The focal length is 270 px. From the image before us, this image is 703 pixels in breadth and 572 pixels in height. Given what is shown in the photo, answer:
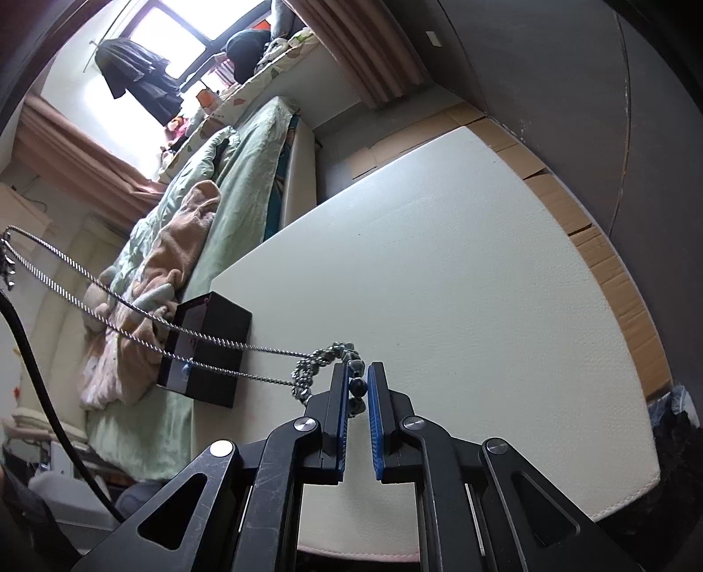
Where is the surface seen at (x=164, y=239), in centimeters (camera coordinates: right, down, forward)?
(-44.8, -14.8, 50.9)

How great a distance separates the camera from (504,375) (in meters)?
0.136

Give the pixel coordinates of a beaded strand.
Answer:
(327, 357)

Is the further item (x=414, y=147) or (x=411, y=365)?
(x=414, y=147)

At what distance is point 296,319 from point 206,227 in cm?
44.1

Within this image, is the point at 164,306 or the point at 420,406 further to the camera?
the point at 164,306

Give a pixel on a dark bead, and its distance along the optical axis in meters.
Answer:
(358, 386), 0.125 meters

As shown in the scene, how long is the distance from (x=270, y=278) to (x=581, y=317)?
0.305 m

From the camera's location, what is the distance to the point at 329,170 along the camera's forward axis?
1273 mm

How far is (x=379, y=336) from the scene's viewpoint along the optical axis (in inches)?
7.75

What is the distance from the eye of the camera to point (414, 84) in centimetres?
116.8

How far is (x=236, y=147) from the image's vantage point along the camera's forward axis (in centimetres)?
85.1

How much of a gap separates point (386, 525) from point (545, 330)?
154mm

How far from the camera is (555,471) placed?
0.303ft

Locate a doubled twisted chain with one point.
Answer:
[131,317]

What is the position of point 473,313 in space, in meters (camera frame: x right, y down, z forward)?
(0.076, 0.007, 0.163)

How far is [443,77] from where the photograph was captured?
1002 millimetres

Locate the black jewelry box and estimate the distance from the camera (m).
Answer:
(206, 347), 0.241 m

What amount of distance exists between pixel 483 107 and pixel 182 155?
6.134ft

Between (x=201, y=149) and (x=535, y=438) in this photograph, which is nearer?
(x=535, y=438)

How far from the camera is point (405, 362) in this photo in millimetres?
177
